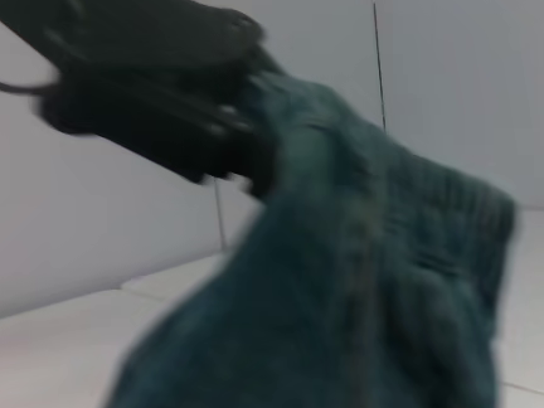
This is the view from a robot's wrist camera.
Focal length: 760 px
**Question:** Given the point at 255,5 and the point at 62,310, return the one farther from the camera.
**Answer:** Of the point at 255,5 and the point at 62,310, the more distant from the viewpoint is the point at 255,5.

**Question:** Give the depth of the point at 519,404 relative to the camera. Round it.
**Answer:** The point at 519,404 lies at roughly 52cm from the camera.

**Question:** Measure the point at 62,310 to the point at 519,404, straight line. Round it.
**Answer:** Straight-line distance, the point at 62,310 to the point at 519,404: 55cm.

**Question:** Could you estimate how far the point at 385,1 is from the camera? Round it.
**Answer:** The point at 385,1 appears at a camera distance of 120cm.

**Question:** Estimate the distance from the camera to the point at 530,23. Round it.
**Answer:** By my estimate, the point at 530,23 is 108cm from the camera.

**Question:** distance from camera to the point at 535,40? Round it.
**Answer:** The camera is separated from the point at 535,40 by 108cm.

**Question:** From the camera, how far is the point at 521,144? Round it.
**Answer:** Relative to the camera, the point at 521,144 sits at a depth of 112cm.

**Question:** Can you estimate how far the point at 535,40 is from the point at 521,144? Round it.
**Answer:** The vector from the point at 521,144 to the point at 535,40 has a length of 15cm.

